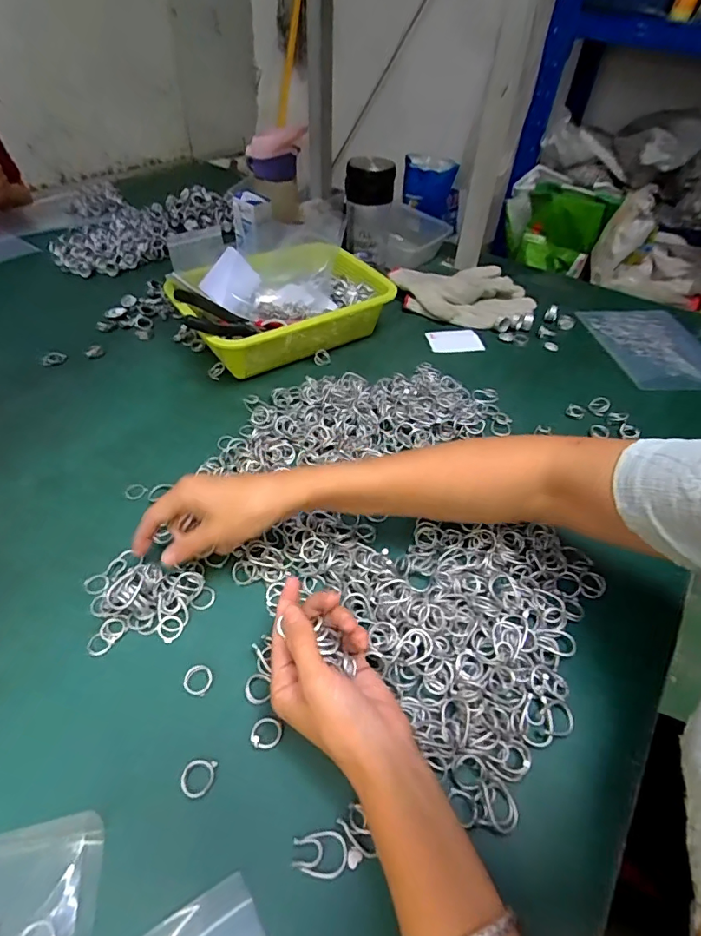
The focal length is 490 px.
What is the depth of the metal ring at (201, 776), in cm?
32.1
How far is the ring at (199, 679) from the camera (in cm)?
36.3
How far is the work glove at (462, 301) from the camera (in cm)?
77.1
